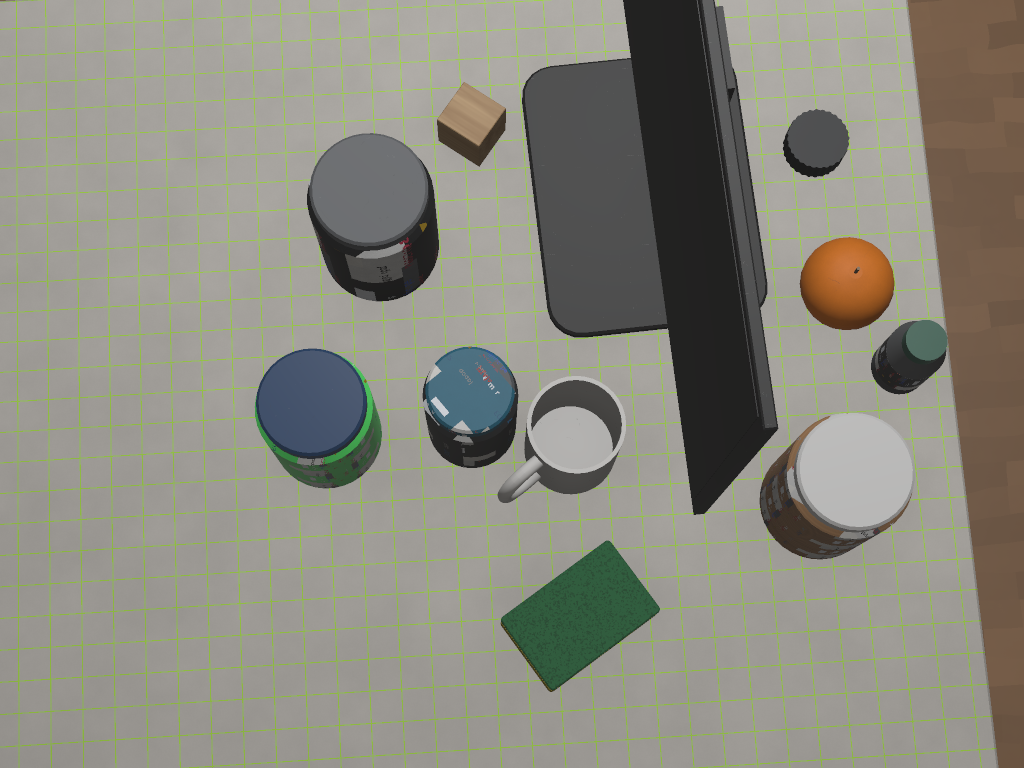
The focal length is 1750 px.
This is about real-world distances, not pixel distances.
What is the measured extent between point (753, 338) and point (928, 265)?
470 mm

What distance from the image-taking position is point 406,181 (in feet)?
3.981

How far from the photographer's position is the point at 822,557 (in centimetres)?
128.6

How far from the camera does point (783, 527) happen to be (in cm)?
125.3

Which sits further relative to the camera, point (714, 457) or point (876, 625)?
point (876, 625)

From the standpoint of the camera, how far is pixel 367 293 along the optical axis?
1316mm

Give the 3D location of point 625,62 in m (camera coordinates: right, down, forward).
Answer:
(0.089, -0.253, 1.375)

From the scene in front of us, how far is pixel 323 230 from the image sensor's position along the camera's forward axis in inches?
48.12

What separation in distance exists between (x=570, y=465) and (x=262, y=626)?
25.8 centimetres

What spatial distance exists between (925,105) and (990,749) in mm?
1126

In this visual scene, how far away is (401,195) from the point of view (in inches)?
47.69

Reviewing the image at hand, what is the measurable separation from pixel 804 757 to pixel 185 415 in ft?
1.724

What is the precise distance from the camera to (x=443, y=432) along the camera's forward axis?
3.953 ft

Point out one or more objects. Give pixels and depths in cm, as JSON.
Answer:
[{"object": "cap", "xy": [815, 143], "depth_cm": 135.1}, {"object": "bottle", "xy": [909, 356], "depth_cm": 125.5}]

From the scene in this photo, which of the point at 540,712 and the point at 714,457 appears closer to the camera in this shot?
the point at 714,457

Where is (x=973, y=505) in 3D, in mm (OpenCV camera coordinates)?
(553, 146, 2095)

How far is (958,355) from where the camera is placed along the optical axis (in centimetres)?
213.4
